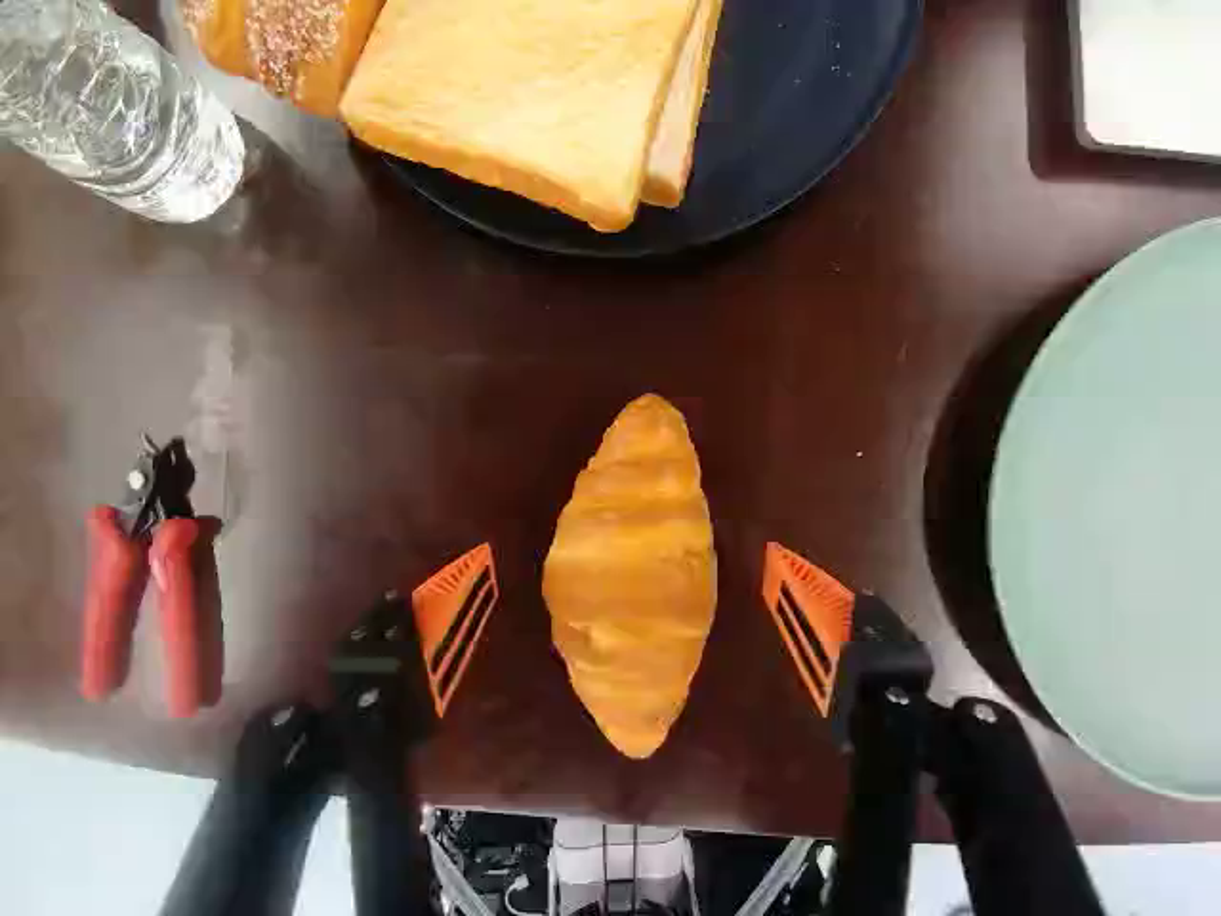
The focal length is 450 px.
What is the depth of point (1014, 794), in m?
0.089
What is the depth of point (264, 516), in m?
0.198
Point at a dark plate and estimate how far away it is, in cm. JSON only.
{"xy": [807, 71], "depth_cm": 18.5}
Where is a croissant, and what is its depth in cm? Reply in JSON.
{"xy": [630, 571], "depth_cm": 15.5}
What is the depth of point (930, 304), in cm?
19.3
